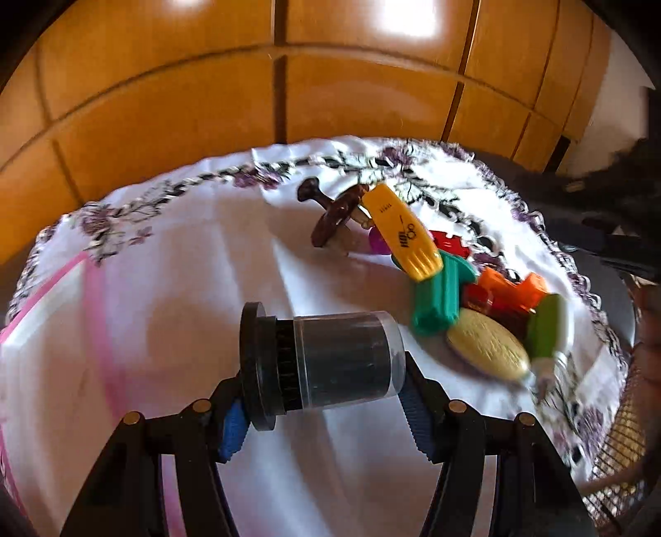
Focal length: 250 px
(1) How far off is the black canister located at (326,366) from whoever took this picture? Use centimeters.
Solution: 8.8 centimeters
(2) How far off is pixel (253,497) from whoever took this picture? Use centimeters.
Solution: 10.0 centimeters
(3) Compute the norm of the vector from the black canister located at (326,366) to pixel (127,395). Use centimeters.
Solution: 14.5 centimeters
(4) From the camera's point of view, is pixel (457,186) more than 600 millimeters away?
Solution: No
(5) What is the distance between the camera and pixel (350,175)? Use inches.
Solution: 11.5 inches
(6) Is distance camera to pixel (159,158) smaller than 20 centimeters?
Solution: No
